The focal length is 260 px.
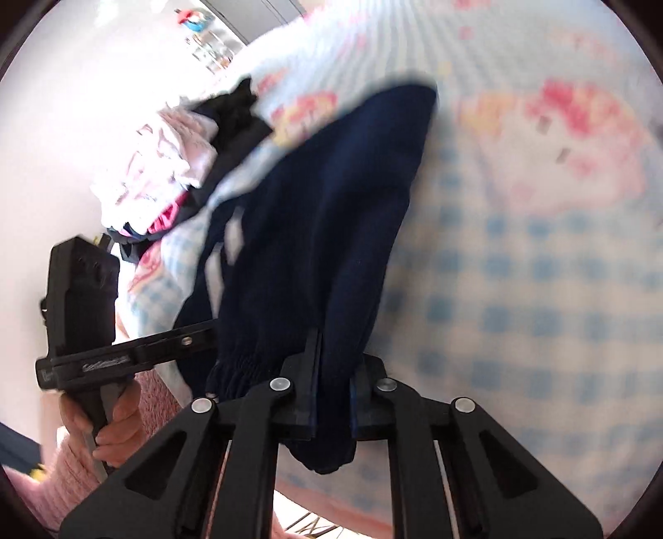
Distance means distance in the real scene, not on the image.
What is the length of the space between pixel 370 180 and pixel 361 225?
0.03 meters

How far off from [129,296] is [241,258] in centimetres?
25.2

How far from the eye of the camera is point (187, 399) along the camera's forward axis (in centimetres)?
19.9

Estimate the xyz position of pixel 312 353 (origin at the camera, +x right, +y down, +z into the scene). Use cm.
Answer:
(-0.7, 3.2, 9.5)

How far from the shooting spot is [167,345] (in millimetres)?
124

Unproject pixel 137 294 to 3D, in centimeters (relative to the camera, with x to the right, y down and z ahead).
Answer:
(-25.4, 3.3, 26.5)

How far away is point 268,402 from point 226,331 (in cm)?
8.7

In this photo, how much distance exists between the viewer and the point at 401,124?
14.4 centimetres

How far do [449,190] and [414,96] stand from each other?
0.263 feet

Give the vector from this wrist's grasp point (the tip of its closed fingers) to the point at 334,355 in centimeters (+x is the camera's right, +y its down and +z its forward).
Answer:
(0.1, -0.3, -3.4)

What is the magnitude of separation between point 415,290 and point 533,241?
79mm

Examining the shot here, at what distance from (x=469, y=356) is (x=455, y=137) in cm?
16.3

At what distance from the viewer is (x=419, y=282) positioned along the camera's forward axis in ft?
0.46

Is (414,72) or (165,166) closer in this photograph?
(414,72)

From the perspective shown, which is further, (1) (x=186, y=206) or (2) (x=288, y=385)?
(1) (x=186, y=206)

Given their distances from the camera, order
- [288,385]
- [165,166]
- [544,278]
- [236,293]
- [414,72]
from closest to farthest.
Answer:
[288,385]
[544,278]
[236,293]
[414,72]
[165,166]

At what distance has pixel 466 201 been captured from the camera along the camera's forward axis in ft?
0.47

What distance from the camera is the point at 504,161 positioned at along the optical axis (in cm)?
14.0

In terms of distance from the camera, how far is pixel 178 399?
0.20 meters

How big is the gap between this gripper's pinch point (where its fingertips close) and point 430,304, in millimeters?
58

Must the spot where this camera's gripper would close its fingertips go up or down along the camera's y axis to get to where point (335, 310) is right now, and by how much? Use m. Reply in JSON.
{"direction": "up", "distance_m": 0.020}

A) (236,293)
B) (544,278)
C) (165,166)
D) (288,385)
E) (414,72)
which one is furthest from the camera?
(165,166)

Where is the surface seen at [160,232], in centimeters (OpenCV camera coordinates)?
(-28.2, -6.3, 35.2)

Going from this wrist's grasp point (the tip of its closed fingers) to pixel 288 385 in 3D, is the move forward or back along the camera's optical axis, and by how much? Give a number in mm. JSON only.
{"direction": "back", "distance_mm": 54}

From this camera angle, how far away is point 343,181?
131 mm

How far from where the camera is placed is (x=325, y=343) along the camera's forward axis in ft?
0.33
